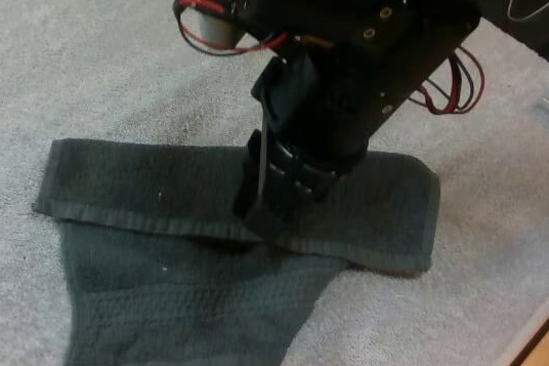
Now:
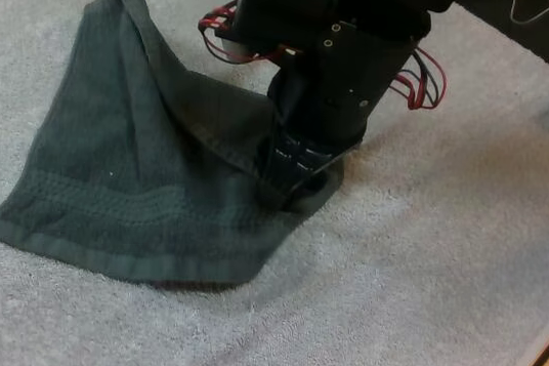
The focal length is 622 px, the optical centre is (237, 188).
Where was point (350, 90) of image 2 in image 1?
moved
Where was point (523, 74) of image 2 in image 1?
[517, 67]
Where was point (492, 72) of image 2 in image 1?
[485, 64]
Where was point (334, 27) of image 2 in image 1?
moved
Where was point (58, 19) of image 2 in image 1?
[55, 8]
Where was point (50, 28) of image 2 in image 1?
[47, 16]
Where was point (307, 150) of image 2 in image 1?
moved
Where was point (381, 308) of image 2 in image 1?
[371, 293]
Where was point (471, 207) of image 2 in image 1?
[463, 196]
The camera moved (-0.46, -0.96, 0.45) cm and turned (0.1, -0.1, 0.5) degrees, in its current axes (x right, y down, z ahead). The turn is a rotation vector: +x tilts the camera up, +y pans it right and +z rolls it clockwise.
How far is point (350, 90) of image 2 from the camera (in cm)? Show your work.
Match in image 1: it moved, so can't triangulate
Estimated depth ≈ 35.3 cm
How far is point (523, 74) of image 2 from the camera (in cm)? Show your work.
Match in image 1: (517, 67)
Lens distortion: small
Corrected for the turn = (517, 67) rotated by (-0.1, 0.1, -0.5) degrees = (517, 66)
Parallax in y = 66 - 74 = -8 px, too small to triangulate
Estimated depth ≈ 62.2 cm
